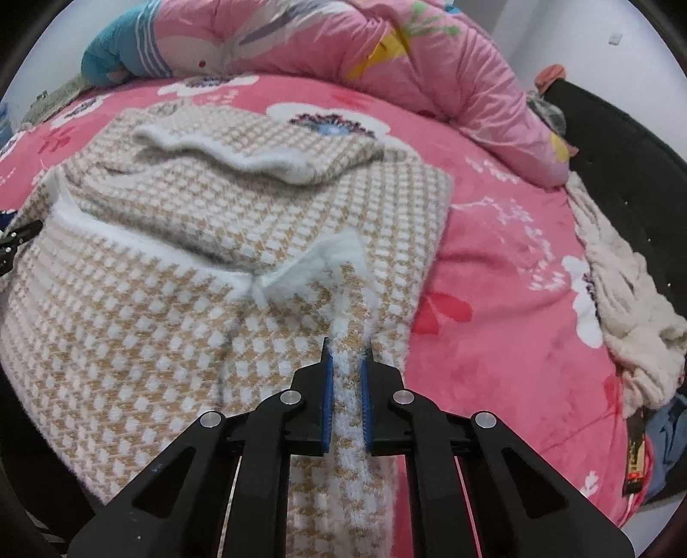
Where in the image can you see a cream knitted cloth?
[622, 292]

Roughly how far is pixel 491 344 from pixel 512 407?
5.4 centimetres

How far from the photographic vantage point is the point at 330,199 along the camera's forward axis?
0.620 ft

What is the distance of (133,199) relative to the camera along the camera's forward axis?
0.138 m

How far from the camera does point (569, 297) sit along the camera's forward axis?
260 millimetres

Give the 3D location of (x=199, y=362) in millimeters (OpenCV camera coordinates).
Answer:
(-76, 40, 117)

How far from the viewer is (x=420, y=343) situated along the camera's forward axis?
178 millimetres

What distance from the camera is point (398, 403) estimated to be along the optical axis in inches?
2.95

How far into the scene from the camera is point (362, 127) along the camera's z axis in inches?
13.85

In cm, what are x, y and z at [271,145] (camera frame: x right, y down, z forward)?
(-6.8, -12.2, 20.5)

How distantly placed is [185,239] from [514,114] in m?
0.600

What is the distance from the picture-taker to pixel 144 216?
135 mm

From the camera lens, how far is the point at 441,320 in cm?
19.1

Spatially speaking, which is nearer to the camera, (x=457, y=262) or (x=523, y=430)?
(x=523, y=430)

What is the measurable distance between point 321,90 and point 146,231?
460 mm

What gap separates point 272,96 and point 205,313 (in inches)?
16.71

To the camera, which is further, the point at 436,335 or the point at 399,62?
the point at 399,62

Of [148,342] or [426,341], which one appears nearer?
[148,342]
